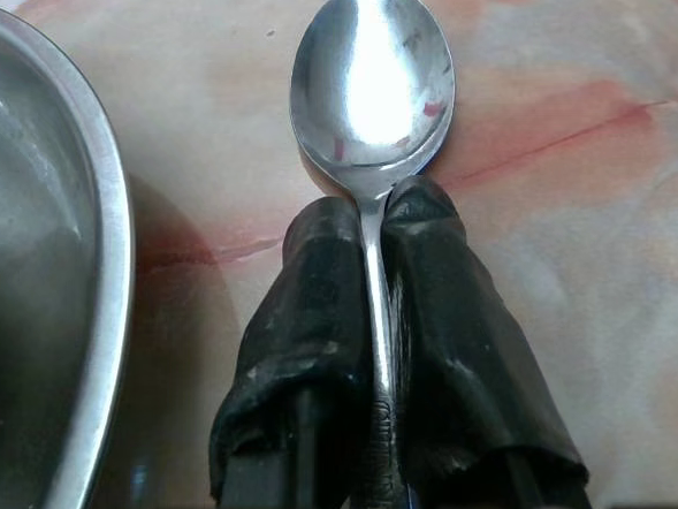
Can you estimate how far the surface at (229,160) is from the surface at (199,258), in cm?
2.8 cm
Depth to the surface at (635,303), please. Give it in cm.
9.2 cm
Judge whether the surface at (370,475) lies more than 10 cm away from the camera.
nope
